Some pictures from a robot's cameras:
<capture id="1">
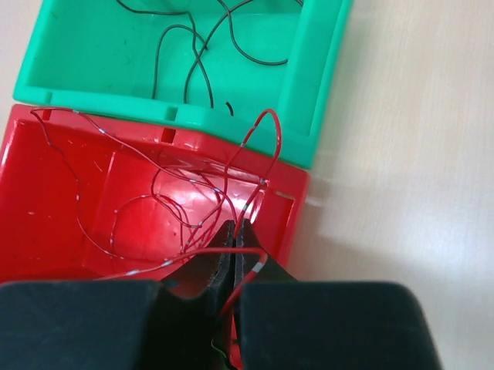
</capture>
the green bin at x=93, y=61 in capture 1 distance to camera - 21cm
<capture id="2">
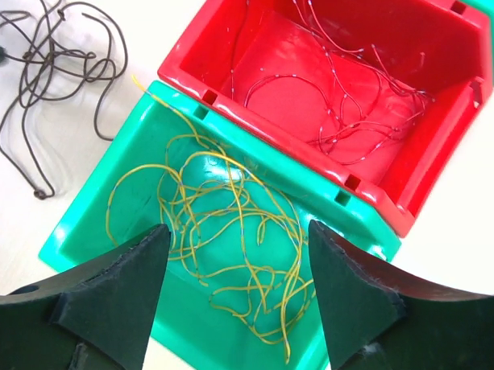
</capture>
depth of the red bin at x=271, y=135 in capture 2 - 18cm
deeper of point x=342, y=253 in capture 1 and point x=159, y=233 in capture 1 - point x=159, y=233 in capture 1
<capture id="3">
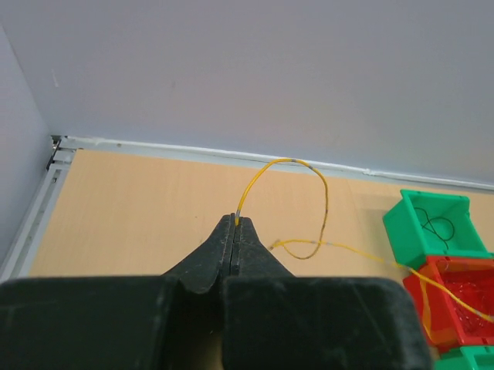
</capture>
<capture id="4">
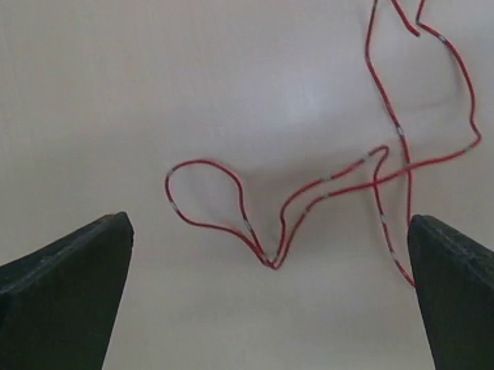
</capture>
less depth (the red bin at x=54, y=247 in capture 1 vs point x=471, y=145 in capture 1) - point x=471, y=145 in capture 1
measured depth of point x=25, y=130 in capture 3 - 44cm
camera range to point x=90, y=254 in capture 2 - 19cm
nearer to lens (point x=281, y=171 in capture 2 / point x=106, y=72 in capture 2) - point x=281, y=171 in capture 2
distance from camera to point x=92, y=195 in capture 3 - 46cm
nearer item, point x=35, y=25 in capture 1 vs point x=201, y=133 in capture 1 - point x=201, y=133 in capture 1
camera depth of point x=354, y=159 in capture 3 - 62cm
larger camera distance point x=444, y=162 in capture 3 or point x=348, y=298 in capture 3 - point x=444, y=162 in capture 3
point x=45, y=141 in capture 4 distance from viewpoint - 24cm
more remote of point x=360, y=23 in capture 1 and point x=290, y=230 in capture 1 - point x=360, y=23 in capture 1
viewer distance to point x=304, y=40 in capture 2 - 25cm
